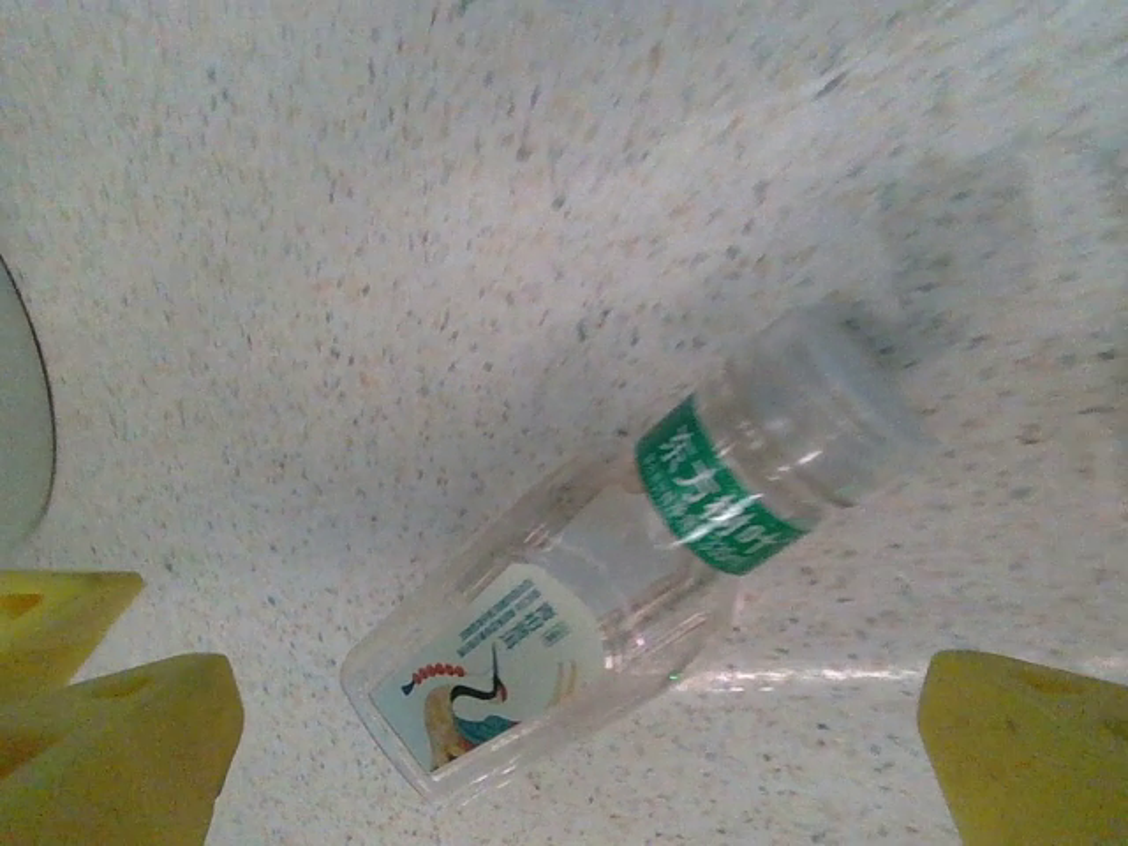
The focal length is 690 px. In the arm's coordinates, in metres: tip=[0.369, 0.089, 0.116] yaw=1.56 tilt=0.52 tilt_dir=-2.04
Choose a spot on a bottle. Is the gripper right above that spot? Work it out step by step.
Bottle: pixel (586, 598)
Spot straight below the gripper: (691, 550)
Offset right in the image ≈ -0.023 m
Offset up in the image ≈ -0.015 m
Image right, in the arm's axes = (cos(yaw), sin(yaw)) = (cos(1.56), sin(1.56)) = (0.011, 1.000)
Image up, in the arm's axes = (-sin(yaw), cos(yaw)) = (-1.000, 0.011)
Move = offset right * image right + offset up * image up = -0.023 * (0.011, 1.000) + (-0.015) * (-1.000, 0.011) = (0.015, -0.023) m
Goal = tip + move = (0.369, 0.089) + (0.015, -0.023) = (0.384, 0.066) m
Length of the move = sqrt(0.015^2 + (-0.023)^2) = 0.027 m
Lined up (within 0.02 m)? 0.027 >= 0.02, so no
